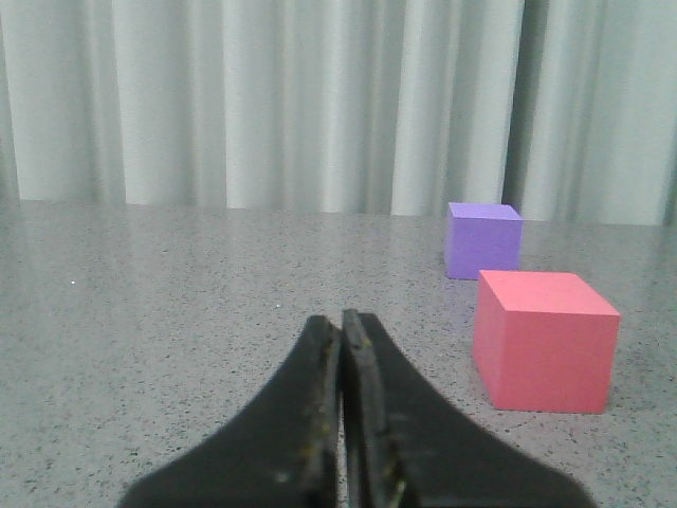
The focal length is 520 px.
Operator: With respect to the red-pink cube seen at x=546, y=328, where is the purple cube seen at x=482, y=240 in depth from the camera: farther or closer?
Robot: Farther.
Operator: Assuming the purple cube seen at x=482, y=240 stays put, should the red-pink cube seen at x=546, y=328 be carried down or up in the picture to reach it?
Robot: Up.
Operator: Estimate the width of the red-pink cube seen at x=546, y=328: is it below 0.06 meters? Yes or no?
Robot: No.
